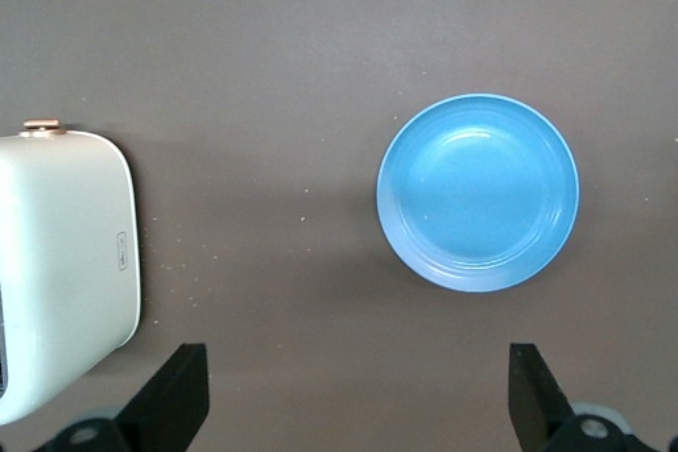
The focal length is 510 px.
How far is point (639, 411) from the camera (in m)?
0.548
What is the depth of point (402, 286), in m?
0.540
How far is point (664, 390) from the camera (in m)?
0.545
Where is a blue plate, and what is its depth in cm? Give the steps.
Location: (476, 187)
Opposite edges: (377, 193), (578, 193)
Span in the image = 578 - 377 = 201 px
Physical span ≈ 19.8 cm
Depth = focal length · physical span / span in the image = 510 · 19.8 / 201 = 50.2 cm
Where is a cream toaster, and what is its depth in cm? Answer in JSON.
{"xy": [52, 241], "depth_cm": 40.1}
